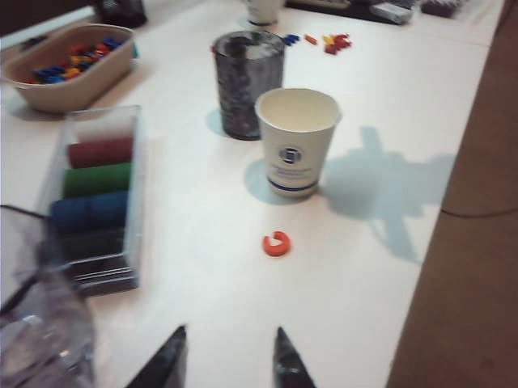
Distance, please: fingertips to the paper cup at pixel (299, 119). Answer: 28.7 centimetres.
How far is it from the fingertips to the dark translucent cup at pixel (257, 77)? Answer: 32.0 centimetres.
